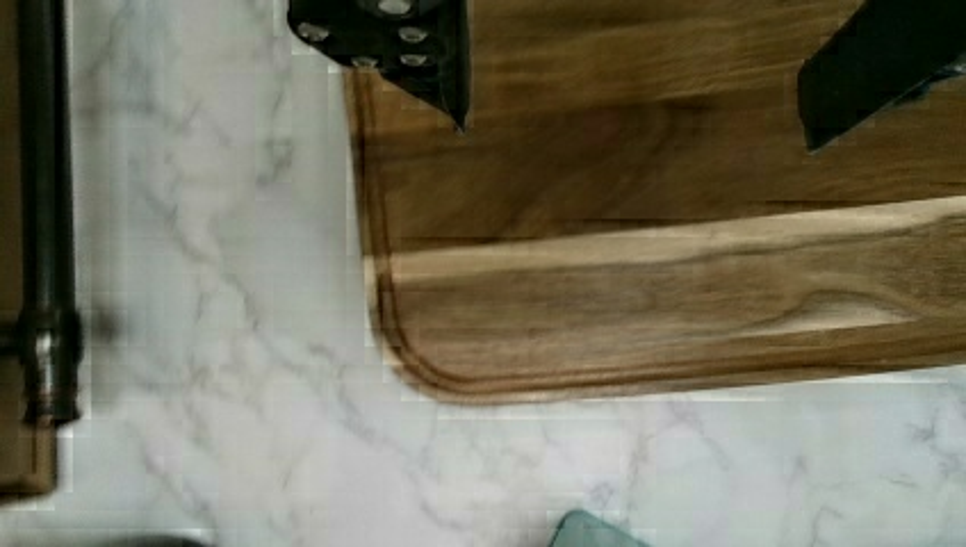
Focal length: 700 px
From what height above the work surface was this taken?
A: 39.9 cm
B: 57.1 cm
A: 39.9 cm

